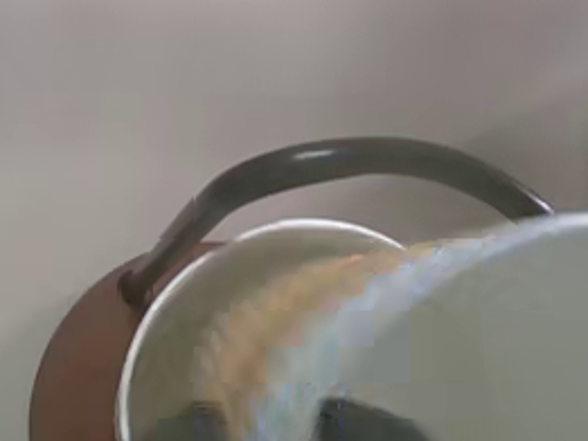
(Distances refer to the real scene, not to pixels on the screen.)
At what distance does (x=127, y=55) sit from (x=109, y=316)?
0.081 metres

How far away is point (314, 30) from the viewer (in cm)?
29.0

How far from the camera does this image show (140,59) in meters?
0.269

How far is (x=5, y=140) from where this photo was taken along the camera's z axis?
25.0 cm

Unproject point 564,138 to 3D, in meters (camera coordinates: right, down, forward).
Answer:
(0.088, -0.026, 0.313)

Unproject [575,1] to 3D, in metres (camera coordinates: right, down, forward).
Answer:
(0.093, -0.073, 0.325)

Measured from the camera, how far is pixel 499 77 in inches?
12.15

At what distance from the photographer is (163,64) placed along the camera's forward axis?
0.271m

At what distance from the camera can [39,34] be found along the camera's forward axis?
10.23 inches

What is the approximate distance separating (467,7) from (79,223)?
14.7cm

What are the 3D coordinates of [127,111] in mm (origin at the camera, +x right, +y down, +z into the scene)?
(-49, -32, 264)

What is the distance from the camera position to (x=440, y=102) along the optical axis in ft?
0.980

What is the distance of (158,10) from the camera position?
10.81 inches

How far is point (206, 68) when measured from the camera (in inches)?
10.83
